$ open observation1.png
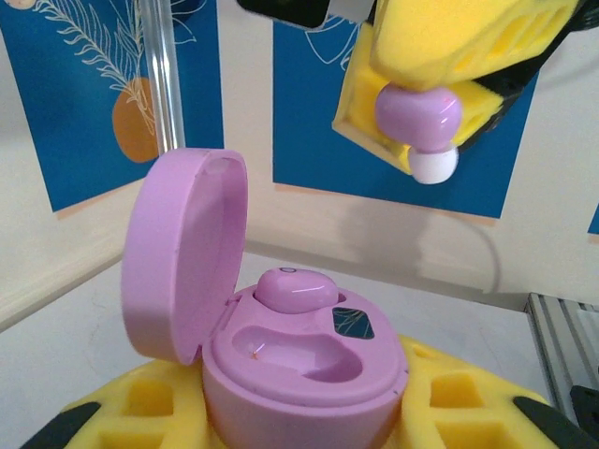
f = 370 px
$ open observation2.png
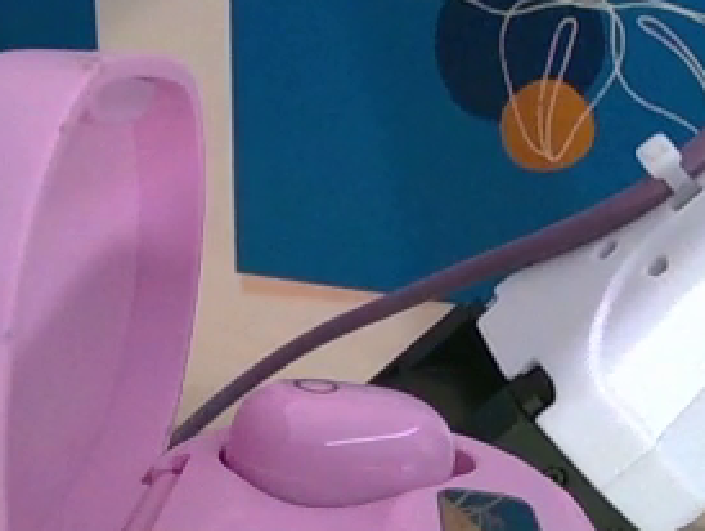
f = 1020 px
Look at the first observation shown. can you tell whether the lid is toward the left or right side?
Left
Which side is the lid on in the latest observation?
Left
